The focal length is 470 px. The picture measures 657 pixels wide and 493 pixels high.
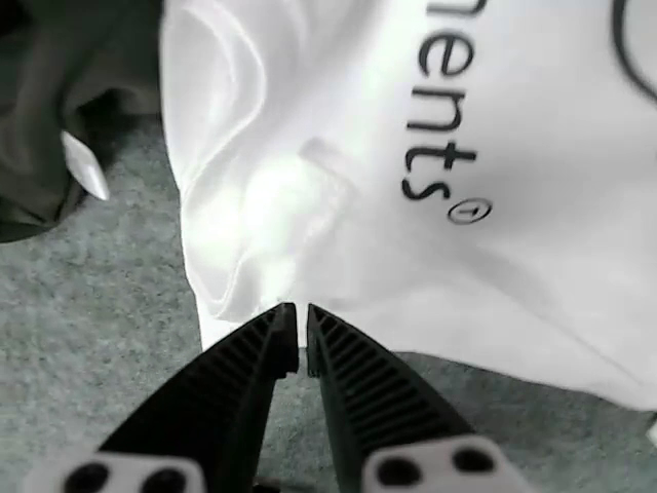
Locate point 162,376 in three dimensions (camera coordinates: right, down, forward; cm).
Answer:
(-6.1, 5.4, 18.7)

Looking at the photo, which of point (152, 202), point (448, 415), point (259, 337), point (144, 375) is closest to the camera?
point (448, 415)

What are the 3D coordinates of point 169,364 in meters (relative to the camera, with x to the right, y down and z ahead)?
(-0.057, 0.048, 0.183)

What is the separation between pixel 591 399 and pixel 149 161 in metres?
0.198

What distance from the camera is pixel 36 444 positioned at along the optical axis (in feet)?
0.712

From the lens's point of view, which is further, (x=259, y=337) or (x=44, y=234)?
(x=44, y=234)

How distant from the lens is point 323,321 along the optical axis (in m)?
0.122

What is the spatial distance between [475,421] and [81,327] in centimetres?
16.7

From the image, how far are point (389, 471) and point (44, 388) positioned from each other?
0.570 feet

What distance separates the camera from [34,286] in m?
0.162

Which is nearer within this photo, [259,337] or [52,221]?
[259,337]

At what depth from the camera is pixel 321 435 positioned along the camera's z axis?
206mm

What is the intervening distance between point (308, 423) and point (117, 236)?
111 mm

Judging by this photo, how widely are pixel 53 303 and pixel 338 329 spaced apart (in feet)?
0.361

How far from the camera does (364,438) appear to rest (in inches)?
3.26

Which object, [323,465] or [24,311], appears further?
[323,465]

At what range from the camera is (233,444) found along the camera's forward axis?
8.2 centimetres

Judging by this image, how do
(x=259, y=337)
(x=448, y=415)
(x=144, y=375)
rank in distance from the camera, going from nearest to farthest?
(x=448, y=415) < (x=259, y=337) < (x=144, y=375)

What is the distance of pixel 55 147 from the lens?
0.129 metres

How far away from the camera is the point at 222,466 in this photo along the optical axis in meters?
0.077

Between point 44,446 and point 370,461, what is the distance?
206 millimetres

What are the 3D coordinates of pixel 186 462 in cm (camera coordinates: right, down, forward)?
(-2.0, 3.5, 7.4)

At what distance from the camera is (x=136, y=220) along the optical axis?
0.148 m
